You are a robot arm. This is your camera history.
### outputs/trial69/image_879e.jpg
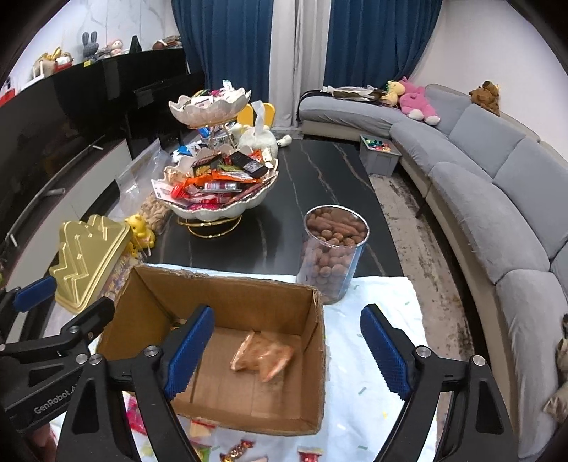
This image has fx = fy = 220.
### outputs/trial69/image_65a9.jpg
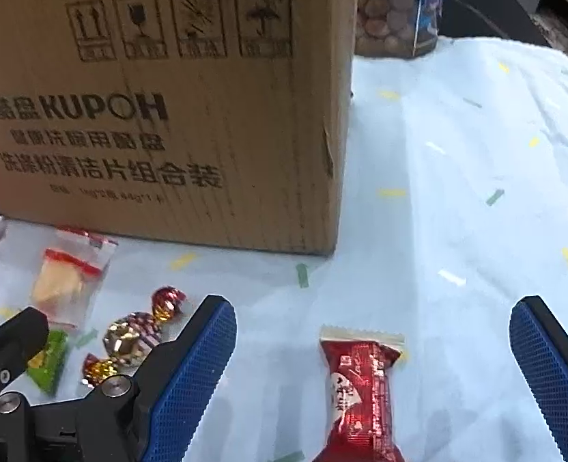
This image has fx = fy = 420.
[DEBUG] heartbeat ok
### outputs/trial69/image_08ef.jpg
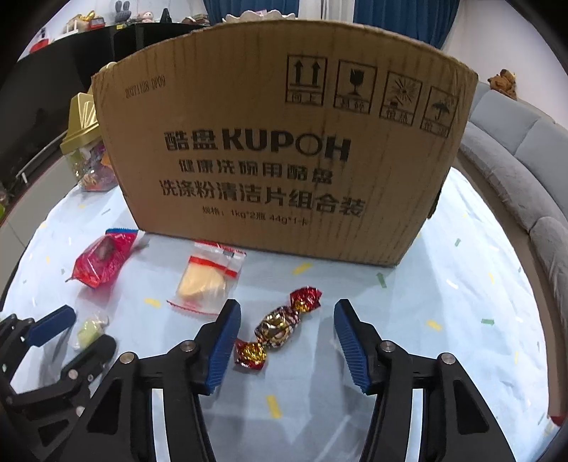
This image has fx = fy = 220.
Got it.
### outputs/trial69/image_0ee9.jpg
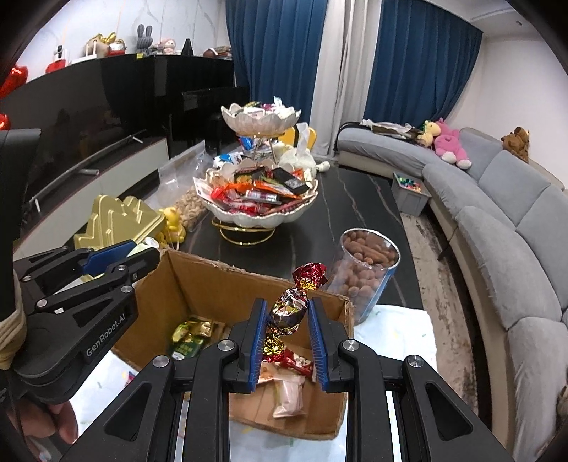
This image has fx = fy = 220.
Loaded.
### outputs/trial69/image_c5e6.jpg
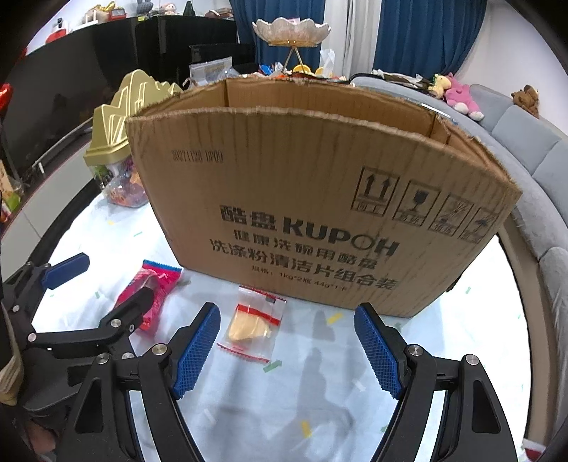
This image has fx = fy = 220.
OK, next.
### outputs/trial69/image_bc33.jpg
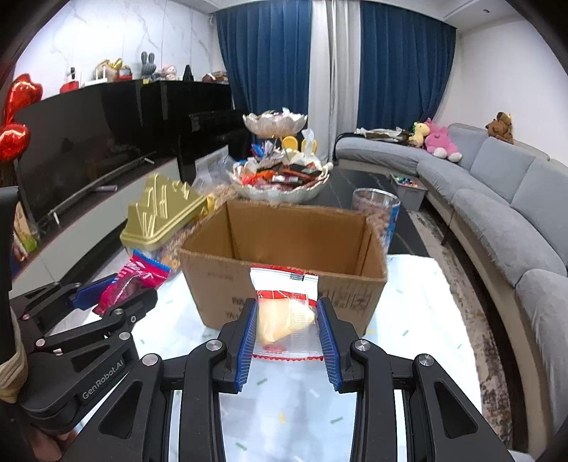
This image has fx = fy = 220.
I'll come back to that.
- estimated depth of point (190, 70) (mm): 1507
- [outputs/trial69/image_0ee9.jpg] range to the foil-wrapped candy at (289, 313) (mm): 110
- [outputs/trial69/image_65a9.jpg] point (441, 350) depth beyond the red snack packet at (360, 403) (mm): 25
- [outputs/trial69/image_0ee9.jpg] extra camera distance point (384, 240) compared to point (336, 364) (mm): 266
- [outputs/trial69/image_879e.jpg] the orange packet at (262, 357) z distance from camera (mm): 284
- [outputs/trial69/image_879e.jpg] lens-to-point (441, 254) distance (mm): 988
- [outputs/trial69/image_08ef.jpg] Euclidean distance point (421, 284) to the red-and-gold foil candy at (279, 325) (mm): 120
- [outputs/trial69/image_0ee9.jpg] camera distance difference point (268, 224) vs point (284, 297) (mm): 304
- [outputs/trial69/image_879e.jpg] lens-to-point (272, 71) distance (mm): 1760
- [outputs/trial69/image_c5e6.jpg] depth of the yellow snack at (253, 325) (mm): 163
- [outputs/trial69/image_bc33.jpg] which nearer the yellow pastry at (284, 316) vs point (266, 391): yellow pastry at (284, 316)
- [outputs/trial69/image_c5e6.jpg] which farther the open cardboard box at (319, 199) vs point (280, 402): point (280, 402)
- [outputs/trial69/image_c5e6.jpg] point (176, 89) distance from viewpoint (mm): 265
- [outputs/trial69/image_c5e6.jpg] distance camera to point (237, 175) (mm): 102
